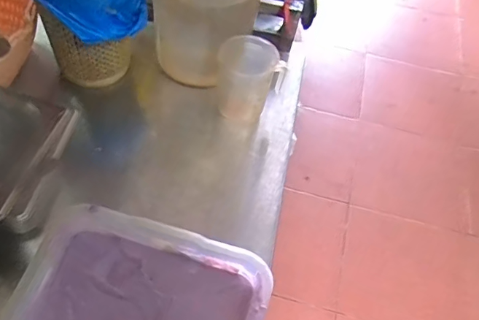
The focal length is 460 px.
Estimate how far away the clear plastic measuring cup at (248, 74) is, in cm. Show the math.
Edge pixels: (248, 35), (248, 124)
True size: about 12.6 cm
Size in pixels = 124 - 35 = 89 px
Distance = focal length * true size / size in pixels = 460 * 12.6 / 89 = 65.1 cm
